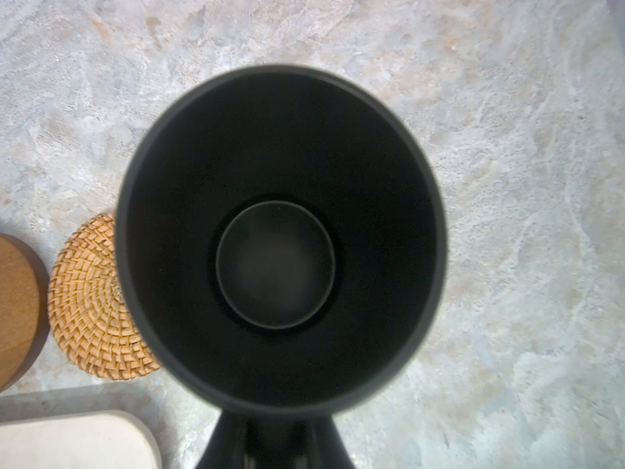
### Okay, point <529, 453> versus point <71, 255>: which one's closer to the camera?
point <71, 255>

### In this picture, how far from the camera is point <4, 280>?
14.6 centimetres

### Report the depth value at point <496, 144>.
21.8 centimetres

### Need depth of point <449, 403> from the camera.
18.8 centimetres

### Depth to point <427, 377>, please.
18.8 centimetres

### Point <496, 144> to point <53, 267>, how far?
32.9 centimetres

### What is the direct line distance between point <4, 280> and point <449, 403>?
30.5 centimetres

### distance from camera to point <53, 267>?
15.6 centimetres

